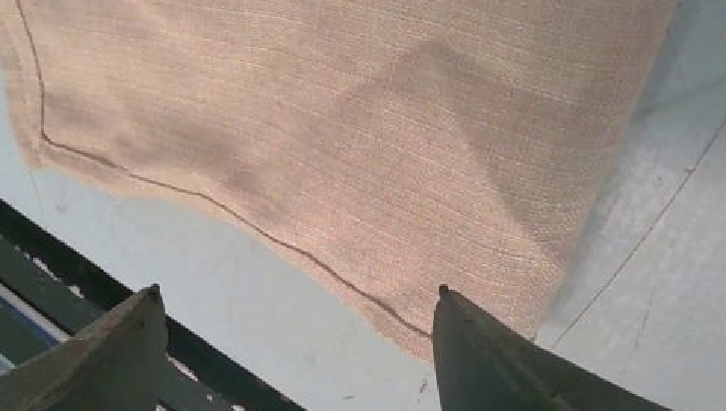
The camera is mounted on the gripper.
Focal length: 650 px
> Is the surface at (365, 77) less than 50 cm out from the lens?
Yes
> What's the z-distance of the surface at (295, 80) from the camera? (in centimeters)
20.6 cm
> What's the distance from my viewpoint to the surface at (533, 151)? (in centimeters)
18.1 cm
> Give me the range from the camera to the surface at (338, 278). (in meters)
0.237 m
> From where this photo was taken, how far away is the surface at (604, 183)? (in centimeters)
18.0 cm
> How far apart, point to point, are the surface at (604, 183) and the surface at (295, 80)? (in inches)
3.7 in
